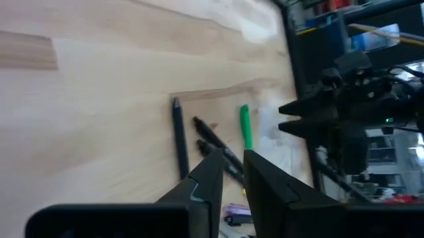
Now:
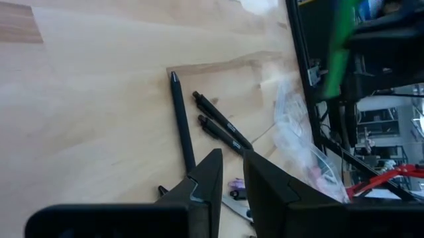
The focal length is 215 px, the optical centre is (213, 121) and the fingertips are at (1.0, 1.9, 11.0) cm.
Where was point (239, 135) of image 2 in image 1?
[236, 160]
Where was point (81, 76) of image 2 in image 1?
[89, 100]
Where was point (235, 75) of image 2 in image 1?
[234, 101]
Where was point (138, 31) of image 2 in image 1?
[145, 59]
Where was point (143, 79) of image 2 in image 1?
[146, 104]
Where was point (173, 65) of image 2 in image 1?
[175, 91]
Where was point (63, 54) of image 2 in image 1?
[75, 80]
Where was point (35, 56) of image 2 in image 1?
[49, 82]
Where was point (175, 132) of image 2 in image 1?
[174, 156]
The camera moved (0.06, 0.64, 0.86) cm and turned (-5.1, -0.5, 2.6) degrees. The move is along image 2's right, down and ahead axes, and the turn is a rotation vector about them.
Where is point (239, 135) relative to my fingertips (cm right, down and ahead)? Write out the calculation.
Same point in image 1: (236, 160)
Lens distortion: small
With the camera's turn undone = (236, 160) rotated by (5.1, 0.5, -2.6) degrees = (239, 139)
Disparity in y = 139 − 135 = 4 px, too small to triangulate
Estimated depth ≈ 29.6 cm
Right of the camera = (x − centre x) × depth ÷ focal length = (239 − 213) × 29.6 ÷ 215 = 3.6 cm
Down from the camera = (y − centre y) × depth ÷ focal length = (135 − 121) × 29.6 ÷ 215 = 1.9 cm
From the fingertips = (right, down, depth) − fingertips = (3.6, 1.9, 29.6) − (1.0, 1.9, 11.0) = (2.6, 0.0, 18.6) cm
Would closing now pinch that exact spot? no
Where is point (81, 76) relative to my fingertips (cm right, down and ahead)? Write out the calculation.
Same point in image 1: (89, 100)
Lens distortion: small, but there's too little parallax to triangulate reliably
Estimated depth ≈ 14.9 cm
Right of the camera ≈ -9.3 cm
Down from the camera ≈ -3.2 cm
From the fingertips = (right, down, depth) − fingertips = (-9.3, -3.2, 14.9) − (1.0, 1.9, 11.0) = (-10.3, -5.1, 3.9) cm
Would closing now pinch that exact spot? no
